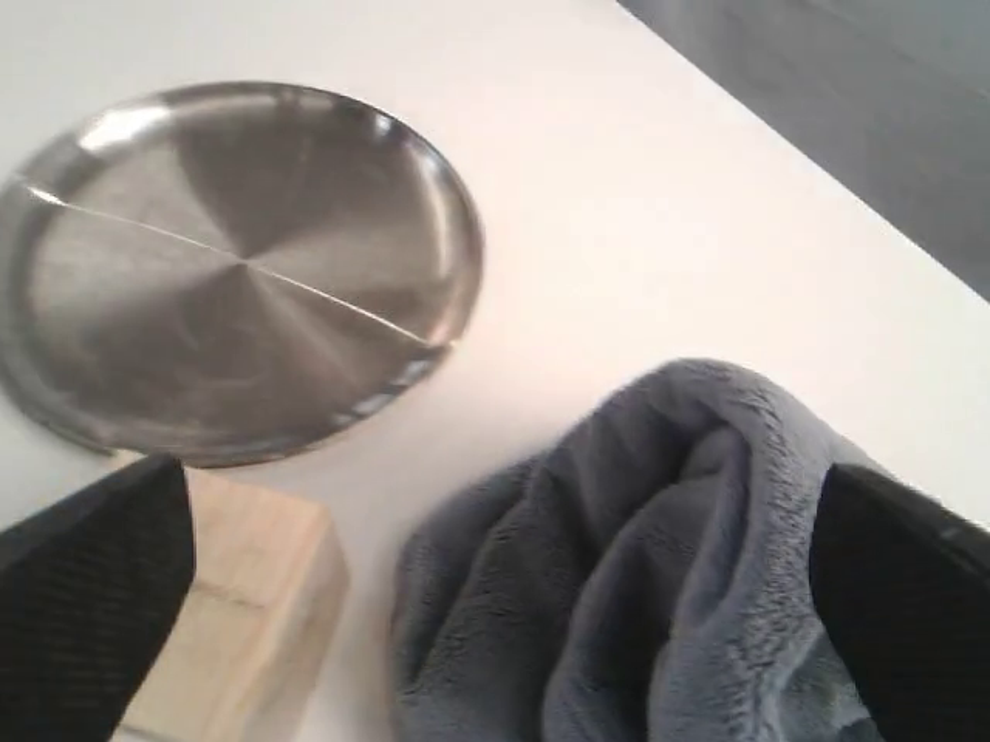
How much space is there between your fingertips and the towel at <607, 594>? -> around 131 mm
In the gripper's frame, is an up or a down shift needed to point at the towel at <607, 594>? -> down
